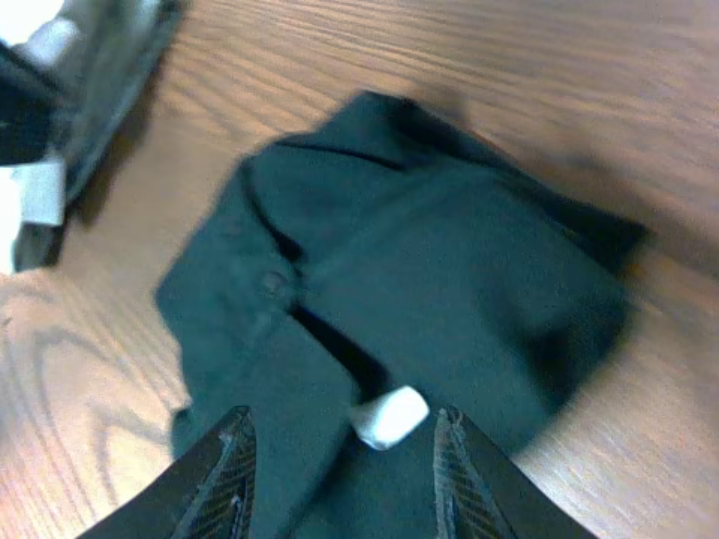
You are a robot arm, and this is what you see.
From the fingertips, the distance to the dark cloth at (388,267) comes to 9 centimeters.
